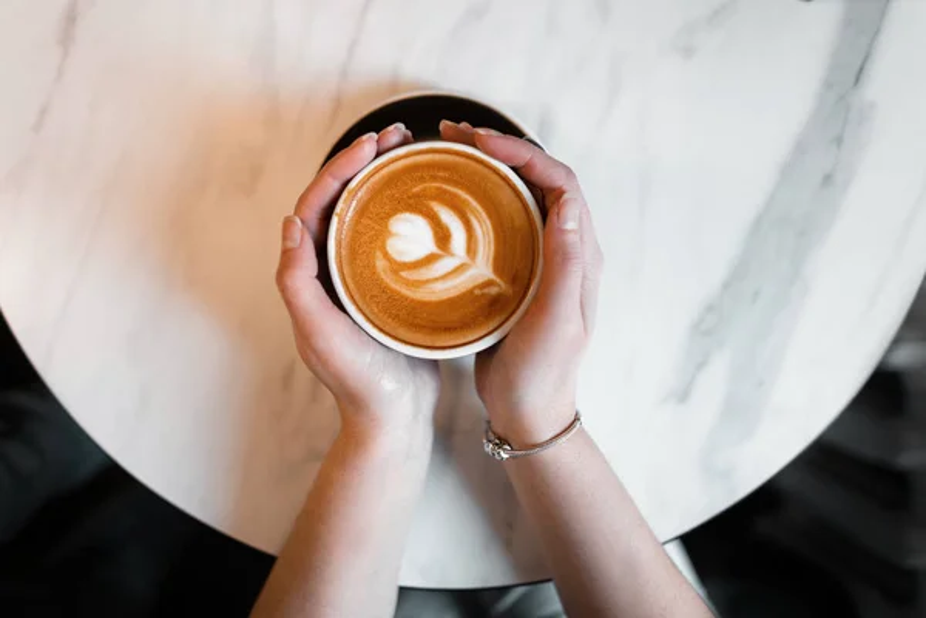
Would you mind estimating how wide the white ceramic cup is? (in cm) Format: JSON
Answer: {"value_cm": 10.0}
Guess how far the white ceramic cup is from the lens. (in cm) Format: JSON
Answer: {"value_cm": 43.8}
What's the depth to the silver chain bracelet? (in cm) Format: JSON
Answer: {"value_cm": 47.8}
